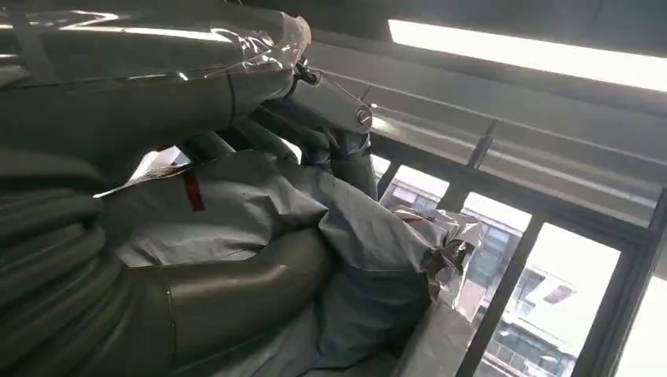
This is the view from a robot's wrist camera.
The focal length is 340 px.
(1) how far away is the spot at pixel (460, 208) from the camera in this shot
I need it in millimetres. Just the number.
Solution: 1828
